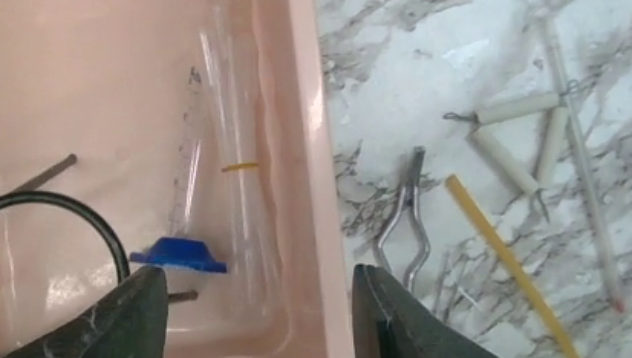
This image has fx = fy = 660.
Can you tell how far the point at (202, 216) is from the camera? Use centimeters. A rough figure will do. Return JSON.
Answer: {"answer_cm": 41}
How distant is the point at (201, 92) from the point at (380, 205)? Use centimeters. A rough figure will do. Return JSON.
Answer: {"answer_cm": 13}
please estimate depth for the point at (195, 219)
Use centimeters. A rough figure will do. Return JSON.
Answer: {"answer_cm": 41}
